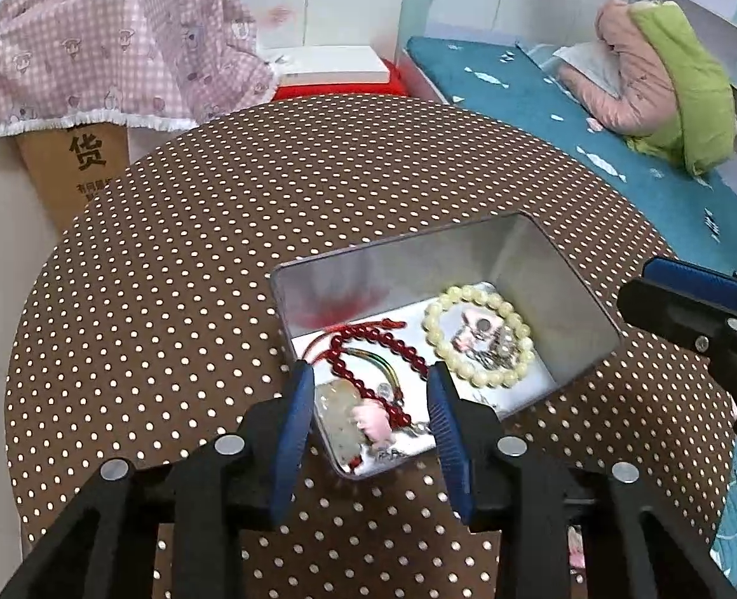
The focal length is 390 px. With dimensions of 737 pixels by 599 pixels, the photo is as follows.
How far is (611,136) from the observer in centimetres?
102.4

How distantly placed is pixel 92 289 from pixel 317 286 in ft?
0.559

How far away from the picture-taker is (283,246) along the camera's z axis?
0.847ft

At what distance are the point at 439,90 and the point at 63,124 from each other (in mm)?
1064

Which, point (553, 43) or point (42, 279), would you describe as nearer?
point (42, 279)

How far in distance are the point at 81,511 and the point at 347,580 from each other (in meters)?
0.138

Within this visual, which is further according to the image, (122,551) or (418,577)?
(418,577)

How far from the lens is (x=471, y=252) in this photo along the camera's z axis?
0.698 ft

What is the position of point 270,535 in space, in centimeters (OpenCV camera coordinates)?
(-4.6, 11.2, 15.6)

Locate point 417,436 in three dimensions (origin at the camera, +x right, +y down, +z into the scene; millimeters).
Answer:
(24, 69, 186)

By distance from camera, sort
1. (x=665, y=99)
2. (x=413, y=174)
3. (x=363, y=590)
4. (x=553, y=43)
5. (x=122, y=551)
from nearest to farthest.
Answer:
(x=122, y=551) < (x=363, y=590) < (x=413, y=174) < (x=665, y=99) < (x=553, y=43)

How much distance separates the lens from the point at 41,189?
0.761 meters

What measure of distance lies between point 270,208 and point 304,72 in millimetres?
1073

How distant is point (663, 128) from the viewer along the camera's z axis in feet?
2.944

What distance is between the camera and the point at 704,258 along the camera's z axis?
2.436ft

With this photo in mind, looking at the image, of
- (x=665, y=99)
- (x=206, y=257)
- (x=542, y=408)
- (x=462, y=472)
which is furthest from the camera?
(x=665, y=99)

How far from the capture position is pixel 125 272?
0.232m

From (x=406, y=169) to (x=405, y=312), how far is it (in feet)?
0.486

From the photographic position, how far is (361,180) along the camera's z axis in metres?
0.307

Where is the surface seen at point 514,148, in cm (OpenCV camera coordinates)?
(15.2, -15.5, 36.4)

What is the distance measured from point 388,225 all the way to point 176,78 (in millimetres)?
866

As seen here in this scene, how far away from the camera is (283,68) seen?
3.682 feet

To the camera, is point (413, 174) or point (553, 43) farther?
point (553, 43)
